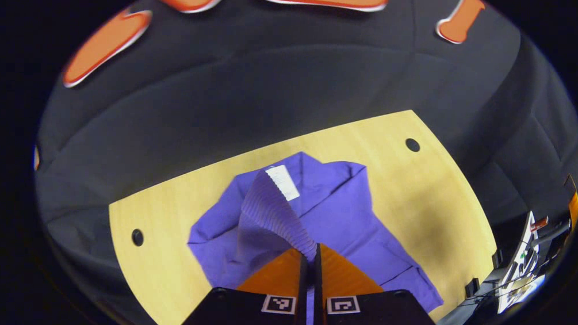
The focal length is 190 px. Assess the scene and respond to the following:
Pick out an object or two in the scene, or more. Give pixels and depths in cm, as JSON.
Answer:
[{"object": "purple garment", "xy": [344, 220], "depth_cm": 39.1}, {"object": "white label", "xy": [283, 183], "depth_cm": 45.5}, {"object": "light wooden table", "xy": [436, 191], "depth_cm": 42.9}]

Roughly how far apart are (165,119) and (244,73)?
17.2 cm

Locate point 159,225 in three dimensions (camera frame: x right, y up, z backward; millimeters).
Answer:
(-391, -197, -414)

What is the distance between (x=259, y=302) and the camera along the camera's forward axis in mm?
59

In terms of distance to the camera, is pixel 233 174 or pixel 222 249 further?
pixel 233 174

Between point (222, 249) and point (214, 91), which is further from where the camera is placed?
point (222, 249)

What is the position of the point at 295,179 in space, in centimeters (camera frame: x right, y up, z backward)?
(1.7, -4.9, -46.0)

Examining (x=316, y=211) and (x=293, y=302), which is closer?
(x=293, y=302)

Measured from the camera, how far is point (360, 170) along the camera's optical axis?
17.58 inches

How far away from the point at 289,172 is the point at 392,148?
337 millimetres

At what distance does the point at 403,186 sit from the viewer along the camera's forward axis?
0.448m

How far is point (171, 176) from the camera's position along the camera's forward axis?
0.471 metres

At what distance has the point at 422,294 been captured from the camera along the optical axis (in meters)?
0.252

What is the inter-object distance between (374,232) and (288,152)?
33.1 centimetres

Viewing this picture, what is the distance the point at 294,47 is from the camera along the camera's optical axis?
8.21 inches

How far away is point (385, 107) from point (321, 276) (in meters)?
0.589

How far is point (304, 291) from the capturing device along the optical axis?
73mm

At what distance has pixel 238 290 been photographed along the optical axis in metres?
0.067
